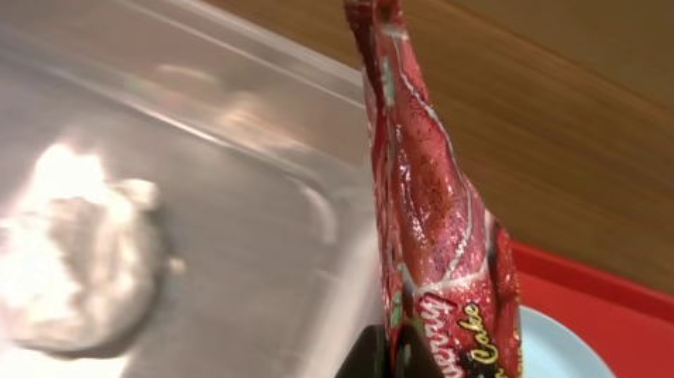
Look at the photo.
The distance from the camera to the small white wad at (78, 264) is 23.5 cm.
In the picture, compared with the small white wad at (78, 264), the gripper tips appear lower.
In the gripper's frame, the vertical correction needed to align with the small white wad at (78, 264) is 6.7 cm down.
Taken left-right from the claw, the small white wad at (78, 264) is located 16.4 cm to the left.
